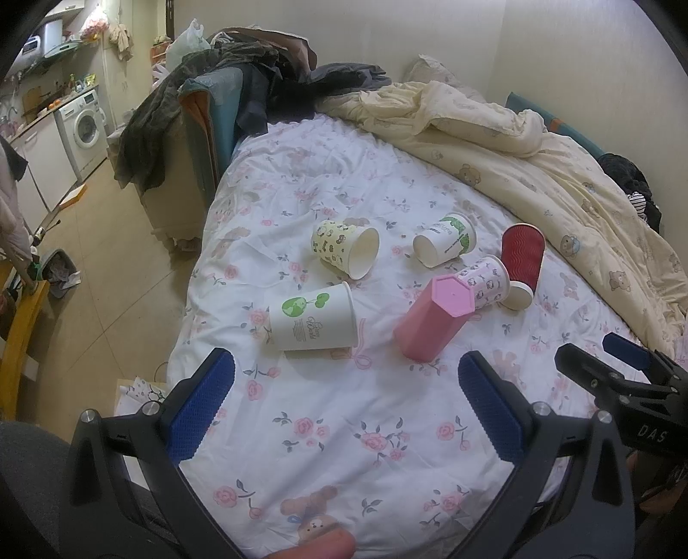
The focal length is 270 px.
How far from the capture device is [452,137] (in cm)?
56.2

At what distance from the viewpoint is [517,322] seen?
0.334 metres

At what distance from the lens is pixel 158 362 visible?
2.240ft

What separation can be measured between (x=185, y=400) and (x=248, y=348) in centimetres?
19.0

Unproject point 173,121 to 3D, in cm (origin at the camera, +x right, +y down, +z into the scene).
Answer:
(-47.4, -42.5, 52.0)

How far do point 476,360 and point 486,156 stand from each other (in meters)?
0.619

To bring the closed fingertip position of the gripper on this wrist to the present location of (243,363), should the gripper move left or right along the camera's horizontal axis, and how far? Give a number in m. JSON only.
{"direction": "left", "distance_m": 0.100}

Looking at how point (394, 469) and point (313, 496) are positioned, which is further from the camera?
point (394, 469)

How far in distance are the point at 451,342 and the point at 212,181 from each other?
538mm

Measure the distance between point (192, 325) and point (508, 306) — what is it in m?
0.435

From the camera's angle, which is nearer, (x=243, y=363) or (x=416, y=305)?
(x=243, y=363)

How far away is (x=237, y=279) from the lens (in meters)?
0.299

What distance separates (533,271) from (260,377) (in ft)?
1.316

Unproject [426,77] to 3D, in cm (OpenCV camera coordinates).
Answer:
(49.0, -119.9, 121.5)

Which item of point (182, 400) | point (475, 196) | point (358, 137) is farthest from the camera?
point (358, 137)

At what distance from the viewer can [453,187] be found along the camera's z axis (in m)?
0.548

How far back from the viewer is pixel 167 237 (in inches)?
34.87

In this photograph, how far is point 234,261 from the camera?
312mm

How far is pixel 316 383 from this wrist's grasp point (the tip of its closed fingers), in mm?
146

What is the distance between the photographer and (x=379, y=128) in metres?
0.663

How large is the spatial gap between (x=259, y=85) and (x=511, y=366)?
931 mm

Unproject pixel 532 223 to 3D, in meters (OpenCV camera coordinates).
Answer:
(0.411, -0.115, 0.471)

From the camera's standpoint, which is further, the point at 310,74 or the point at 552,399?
the point at 310,74

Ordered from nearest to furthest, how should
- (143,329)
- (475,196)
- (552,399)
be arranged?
(552,399) → (475,196) → (143,329)

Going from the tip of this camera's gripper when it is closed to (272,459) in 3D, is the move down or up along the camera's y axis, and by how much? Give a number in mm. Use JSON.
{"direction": "down", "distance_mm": 126}

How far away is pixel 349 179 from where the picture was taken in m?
0.513

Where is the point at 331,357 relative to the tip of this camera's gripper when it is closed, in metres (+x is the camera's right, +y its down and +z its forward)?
(-0.015, 0.053, 0.145)
